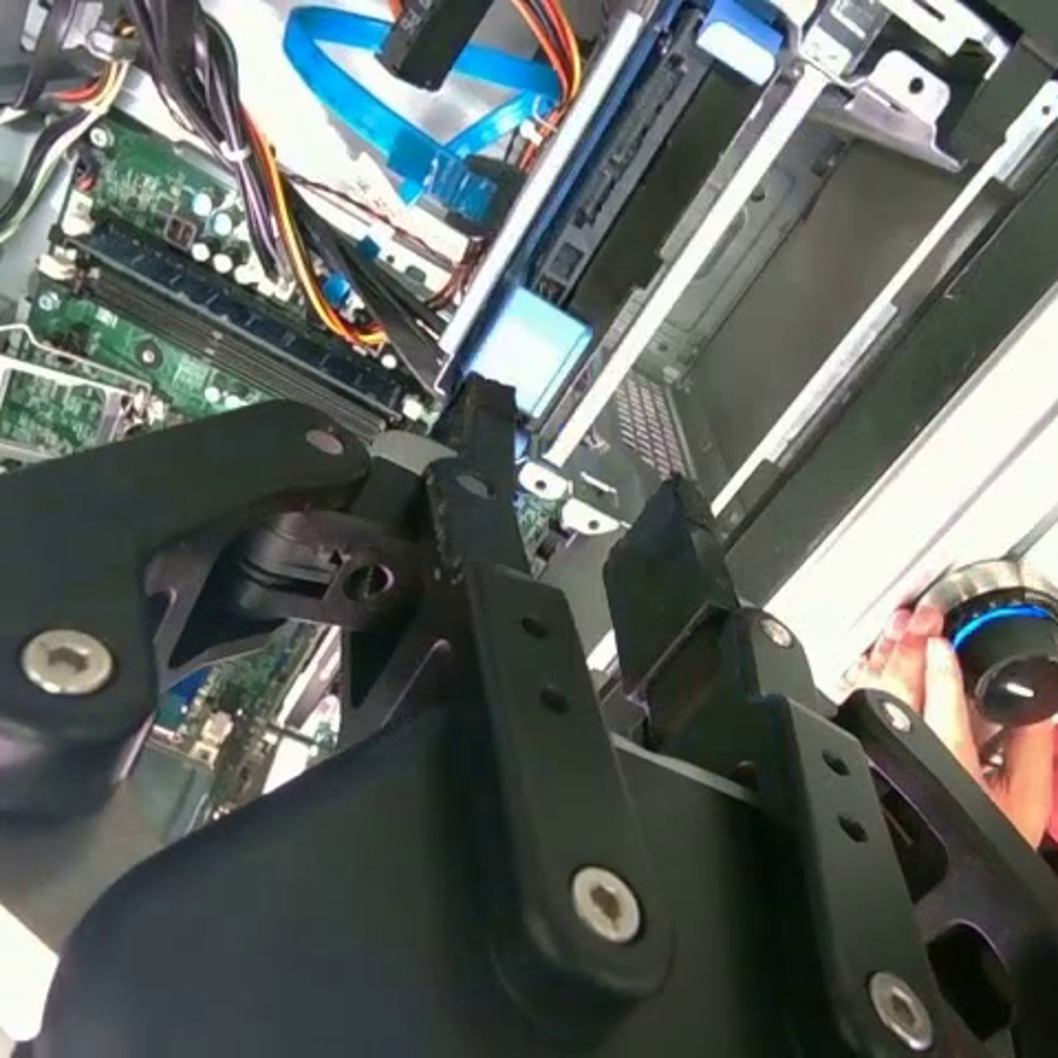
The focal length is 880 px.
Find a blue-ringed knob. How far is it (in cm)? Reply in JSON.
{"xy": [1008, 640], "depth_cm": 39.6}
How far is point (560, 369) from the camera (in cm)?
21.3
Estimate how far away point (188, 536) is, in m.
0.083
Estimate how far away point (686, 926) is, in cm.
7.1
